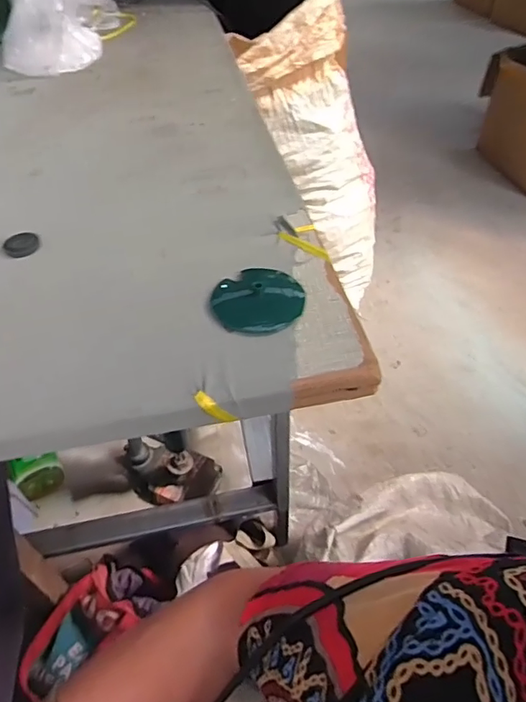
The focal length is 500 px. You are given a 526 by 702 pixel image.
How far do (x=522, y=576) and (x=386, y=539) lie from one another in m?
0.575

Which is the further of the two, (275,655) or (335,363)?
(335,363)

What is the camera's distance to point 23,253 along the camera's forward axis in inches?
18.05

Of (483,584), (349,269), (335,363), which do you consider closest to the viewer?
(483,584)

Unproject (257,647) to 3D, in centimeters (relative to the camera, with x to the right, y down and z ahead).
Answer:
(-0.3, 17.4, 31.7)

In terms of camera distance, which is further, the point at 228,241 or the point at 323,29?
the point at 323,29

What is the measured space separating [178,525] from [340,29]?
0.971 meters

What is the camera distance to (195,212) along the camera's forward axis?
0.489m

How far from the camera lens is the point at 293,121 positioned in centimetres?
99.7

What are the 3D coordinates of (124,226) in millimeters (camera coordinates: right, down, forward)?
(-136, -123, 481)

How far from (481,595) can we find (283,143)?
0.957 meters

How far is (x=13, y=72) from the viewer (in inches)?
30.55

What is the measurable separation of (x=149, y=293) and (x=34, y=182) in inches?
9.92

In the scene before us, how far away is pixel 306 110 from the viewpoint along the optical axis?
0.999 metres

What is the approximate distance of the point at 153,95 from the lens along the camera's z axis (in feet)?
2.282

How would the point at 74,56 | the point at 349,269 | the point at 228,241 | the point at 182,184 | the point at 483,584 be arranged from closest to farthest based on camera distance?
the point at 483,584, the point at 228,241, the point at 182,184, the point at 74,56, the point at 349,269

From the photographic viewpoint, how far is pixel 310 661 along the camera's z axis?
265 mm

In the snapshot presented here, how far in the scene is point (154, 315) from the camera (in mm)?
411

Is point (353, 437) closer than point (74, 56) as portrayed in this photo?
No

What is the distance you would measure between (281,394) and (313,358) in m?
0.038

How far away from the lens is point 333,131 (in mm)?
1027

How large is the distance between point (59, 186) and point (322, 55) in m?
0.642

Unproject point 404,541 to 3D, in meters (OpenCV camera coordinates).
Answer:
(0.206, 0.273, 0.765)
